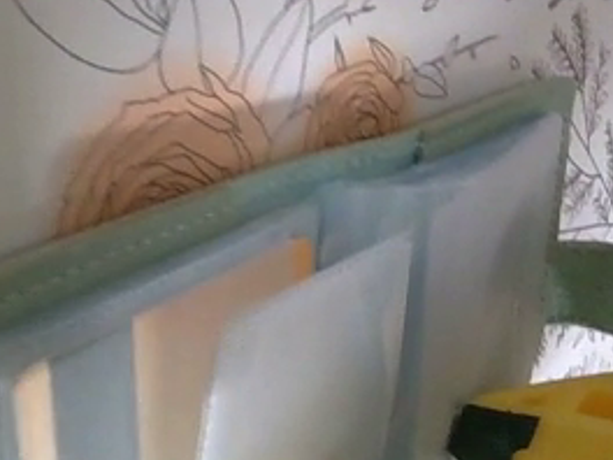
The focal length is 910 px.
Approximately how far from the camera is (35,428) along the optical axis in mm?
98

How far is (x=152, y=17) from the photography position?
11.2cm

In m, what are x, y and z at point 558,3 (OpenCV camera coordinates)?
(0.053, -0.048, 0.197)

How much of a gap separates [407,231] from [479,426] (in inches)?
2.66

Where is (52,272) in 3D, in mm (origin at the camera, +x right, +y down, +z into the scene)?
(-30, 5, 104)

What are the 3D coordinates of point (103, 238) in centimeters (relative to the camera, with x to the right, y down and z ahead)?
(-2.5, 0.1, 11.1)

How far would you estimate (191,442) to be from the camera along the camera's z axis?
0.116 metres

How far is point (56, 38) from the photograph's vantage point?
0.101 meters

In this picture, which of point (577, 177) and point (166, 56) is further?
point (577, 177)

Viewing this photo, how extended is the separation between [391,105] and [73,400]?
0.081 m

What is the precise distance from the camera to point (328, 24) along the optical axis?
13.9 cm

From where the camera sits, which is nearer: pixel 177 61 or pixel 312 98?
pixel 177 61

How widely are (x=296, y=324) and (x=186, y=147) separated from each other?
2.8 centimetres

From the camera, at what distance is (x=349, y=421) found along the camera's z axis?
13.8cm

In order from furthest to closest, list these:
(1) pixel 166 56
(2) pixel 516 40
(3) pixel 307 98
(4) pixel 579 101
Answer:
(4) pixel 579 101
(2) pixel 516 40
(3) pixel 307 98
(1) pixel 166 56

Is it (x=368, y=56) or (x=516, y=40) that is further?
(x=516, y=40)

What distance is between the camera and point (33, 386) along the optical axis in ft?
0.318

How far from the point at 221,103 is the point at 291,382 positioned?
39 millimetres

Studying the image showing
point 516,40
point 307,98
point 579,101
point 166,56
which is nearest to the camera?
point 166,56

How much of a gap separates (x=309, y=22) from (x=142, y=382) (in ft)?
0.196

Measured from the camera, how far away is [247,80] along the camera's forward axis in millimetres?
128

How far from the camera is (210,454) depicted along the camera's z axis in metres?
0.116

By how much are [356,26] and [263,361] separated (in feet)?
0.192
